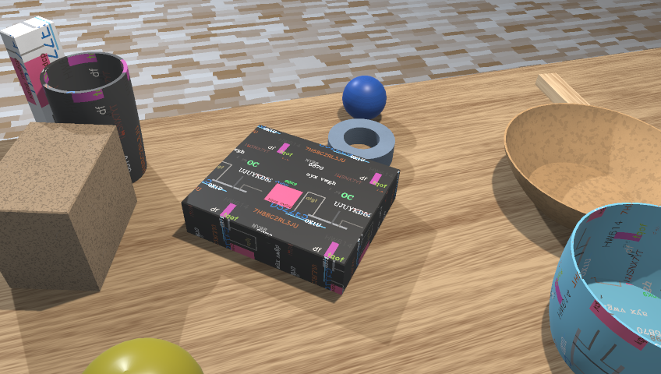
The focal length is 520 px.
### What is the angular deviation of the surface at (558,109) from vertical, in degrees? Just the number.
21

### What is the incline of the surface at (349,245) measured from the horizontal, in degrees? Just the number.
1

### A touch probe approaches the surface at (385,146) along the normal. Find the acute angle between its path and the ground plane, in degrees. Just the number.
90

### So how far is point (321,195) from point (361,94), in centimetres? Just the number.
14

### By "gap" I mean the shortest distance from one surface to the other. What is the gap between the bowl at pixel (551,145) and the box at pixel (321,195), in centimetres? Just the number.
8

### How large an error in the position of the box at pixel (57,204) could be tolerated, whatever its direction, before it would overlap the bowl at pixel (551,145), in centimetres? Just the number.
29

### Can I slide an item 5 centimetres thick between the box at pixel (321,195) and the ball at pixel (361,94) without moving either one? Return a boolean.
true

